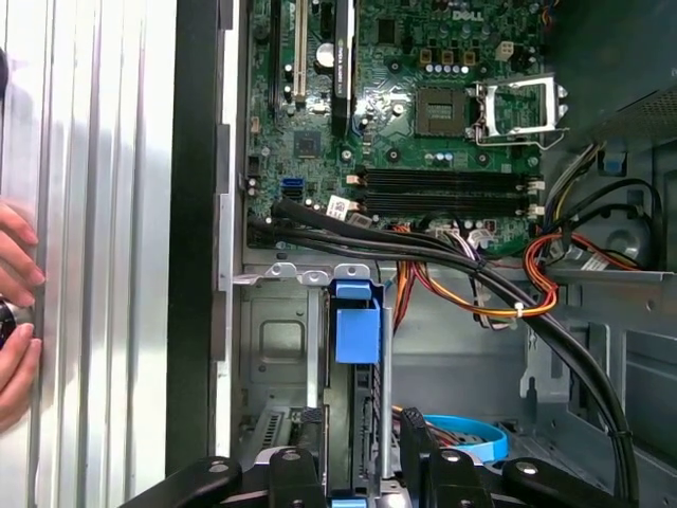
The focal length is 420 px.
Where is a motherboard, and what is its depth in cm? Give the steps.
Pixel: (365, 111)
Opposite edges: (248, 119), (519, 127)
Size in pixels = √((519 − 248)² + (127 − 119)²) = 271 px
Physical size ≈ 22.4 cm
Distance = focal length × physical size / size in pixels = 420 × 22.4 / 271 = 34.7 cm
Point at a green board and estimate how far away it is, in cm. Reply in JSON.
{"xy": [292, 143], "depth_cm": 34.3}
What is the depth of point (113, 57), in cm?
35.4
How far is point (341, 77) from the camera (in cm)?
27.6
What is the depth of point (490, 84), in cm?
34.2
